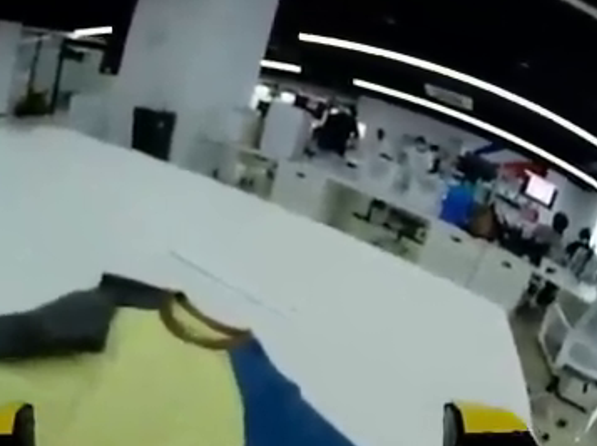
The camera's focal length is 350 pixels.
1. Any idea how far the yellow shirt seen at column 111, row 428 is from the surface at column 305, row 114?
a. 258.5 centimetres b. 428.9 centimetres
a. 258.5 centimetres
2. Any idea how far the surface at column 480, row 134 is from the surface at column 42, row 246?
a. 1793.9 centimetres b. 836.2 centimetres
b. 836.2 centimetres
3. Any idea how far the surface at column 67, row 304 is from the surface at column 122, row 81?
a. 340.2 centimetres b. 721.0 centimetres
a. 340.2 centimetres
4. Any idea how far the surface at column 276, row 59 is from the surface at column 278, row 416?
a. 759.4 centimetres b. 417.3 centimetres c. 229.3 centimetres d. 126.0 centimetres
a. 759.4 centimetres
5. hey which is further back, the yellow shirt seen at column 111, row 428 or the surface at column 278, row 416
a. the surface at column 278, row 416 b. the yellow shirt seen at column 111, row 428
a. the surface at column 278, row 416
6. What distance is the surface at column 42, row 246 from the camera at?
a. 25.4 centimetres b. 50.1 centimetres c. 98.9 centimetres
b. 50.1 centimetres
